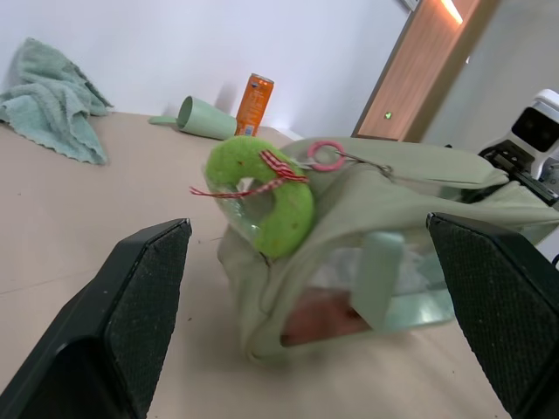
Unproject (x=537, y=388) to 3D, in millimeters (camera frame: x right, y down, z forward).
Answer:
(46, 32, 62)

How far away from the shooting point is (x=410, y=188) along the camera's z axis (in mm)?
209

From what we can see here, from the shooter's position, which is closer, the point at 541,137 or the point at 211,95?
the point at 541,137

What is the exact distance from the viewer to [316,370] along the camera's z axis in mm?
280

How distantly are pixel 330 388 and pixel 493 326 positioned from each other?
227mm

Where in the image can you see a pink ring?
[327,154]

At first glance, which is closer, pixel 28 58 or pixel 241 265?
pixel 241 265

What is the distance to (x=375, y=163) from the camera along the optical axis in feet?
0.687

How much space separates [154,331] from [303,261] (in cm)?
12.0

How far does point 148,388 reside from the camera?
71 mm

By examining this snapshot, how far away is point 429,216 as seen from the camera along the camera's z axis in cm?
10.6

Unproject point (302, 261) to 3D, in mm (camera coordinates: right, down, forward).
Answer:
(12, 27, 188)

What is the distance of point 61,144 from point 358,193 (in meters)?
0.408

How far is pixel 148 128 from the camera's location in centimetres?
60.5

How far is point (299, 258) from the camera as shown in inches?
7.41

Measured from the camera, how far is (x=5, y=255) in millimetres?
261

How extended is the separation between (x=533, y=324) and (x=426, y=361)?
32.9 centimetres
